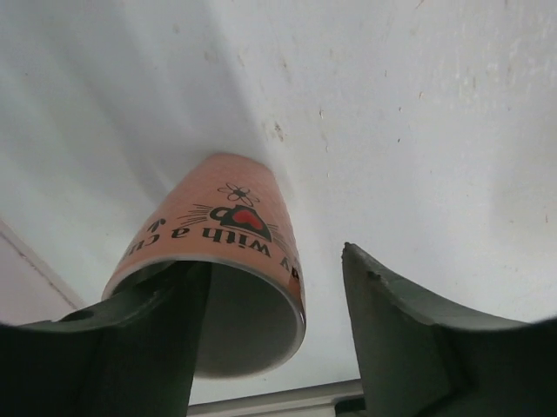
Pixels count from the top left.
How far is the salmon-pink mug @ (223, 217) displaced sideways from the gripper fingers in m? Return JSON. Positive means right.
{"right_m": -0.017}

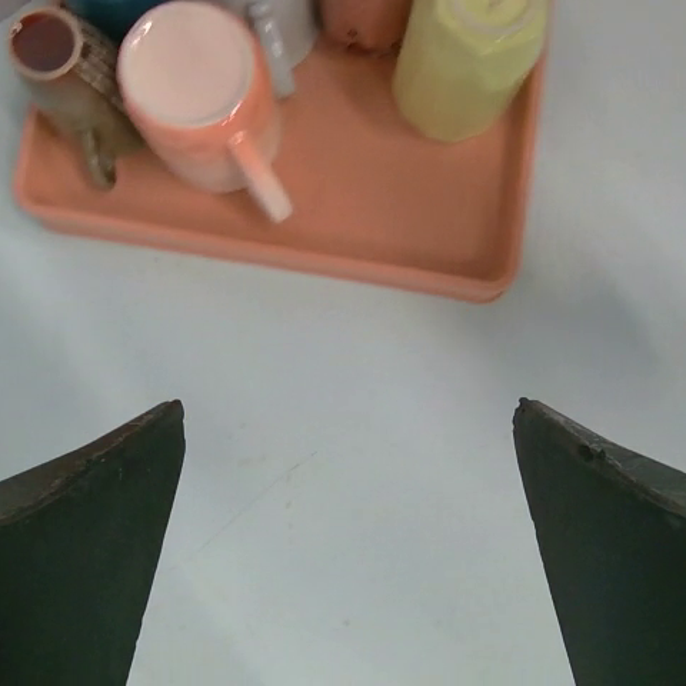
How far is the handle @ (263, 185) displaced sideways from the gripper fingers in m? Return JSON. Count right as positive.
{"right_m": -0.054}

